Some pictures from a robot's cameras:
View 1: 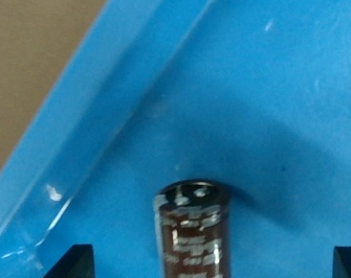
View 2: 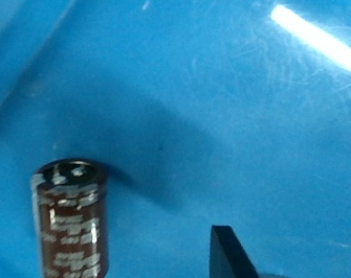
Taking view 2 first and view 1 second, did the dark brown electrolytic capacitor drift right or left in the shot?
right

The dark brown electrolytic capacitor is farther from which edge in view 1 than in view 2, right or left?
left

